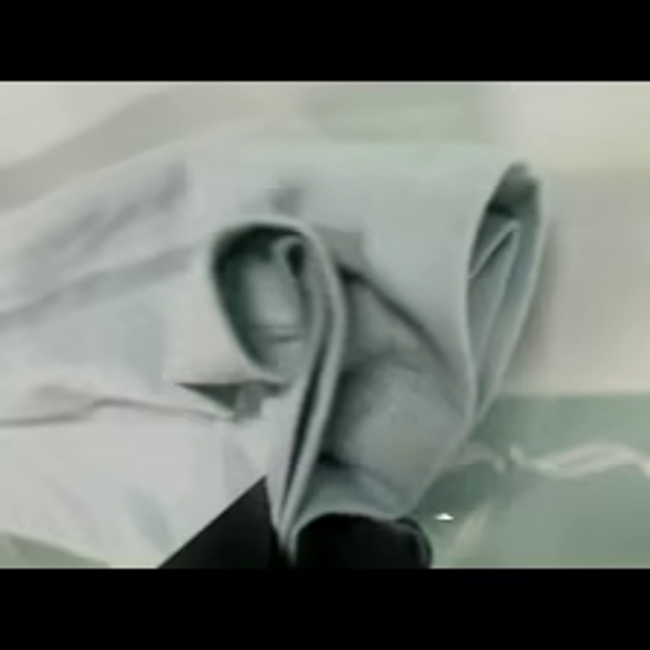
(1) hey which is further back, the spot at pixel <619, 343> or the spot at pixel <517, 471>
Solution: the spot at pixel <517, 471>
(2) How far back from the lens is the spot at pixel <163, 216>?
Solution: 0.206 meters
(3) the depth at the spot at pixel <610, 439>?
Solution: 0.172 meters
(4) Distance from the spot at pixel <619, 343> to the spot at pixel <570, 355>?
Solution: 0.014 meters
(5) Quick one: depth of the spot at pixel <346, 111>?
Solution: 0.160 meters
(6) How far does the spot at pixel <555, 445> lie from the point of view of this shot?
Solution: 0.183 meters
